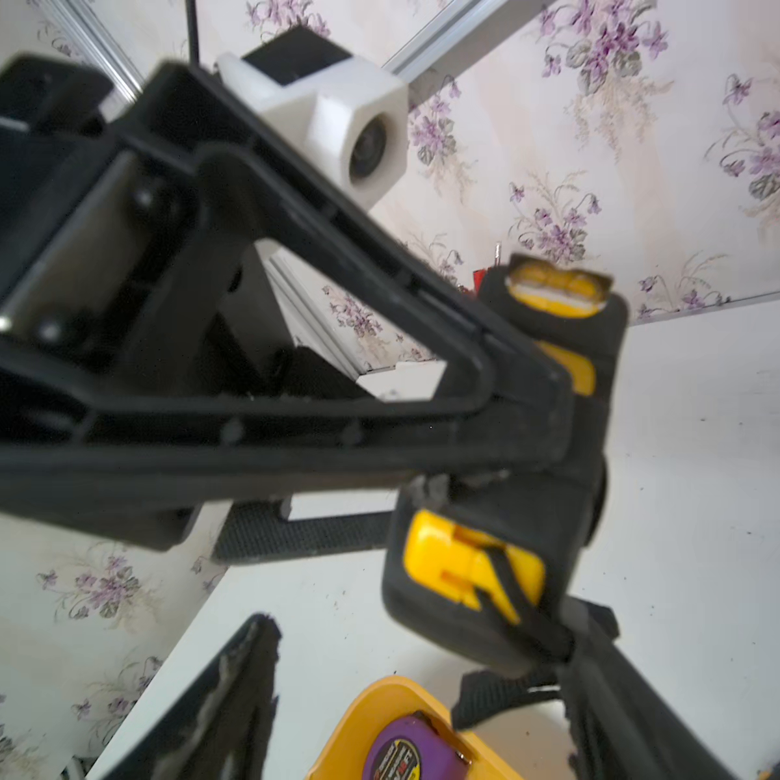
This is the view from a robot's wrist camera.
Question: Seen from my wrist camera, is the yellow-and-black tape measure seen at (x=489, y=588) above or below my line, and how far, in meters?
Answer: Up 0.030 meters.

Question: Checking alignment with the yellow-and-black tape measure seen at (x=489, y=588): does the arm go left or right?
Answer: Right.

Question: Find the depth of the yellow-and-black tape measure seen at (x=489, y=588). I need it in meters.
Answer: 0.069 meters.

